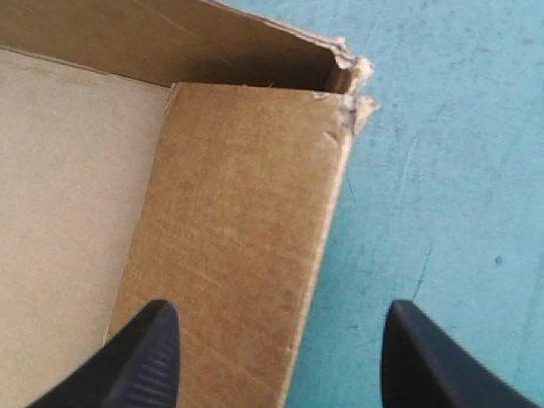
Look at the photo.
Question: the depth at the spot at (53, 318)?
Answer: About 26.7 centimeters.

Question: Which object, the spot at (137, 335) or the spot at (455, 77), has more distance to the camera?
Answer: The spot at (455, 77).

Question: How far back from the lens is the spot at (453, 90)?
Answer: About 26.5 centimeters.

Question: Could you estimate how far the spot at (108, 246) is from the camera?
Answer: About 26.6 centimeters.

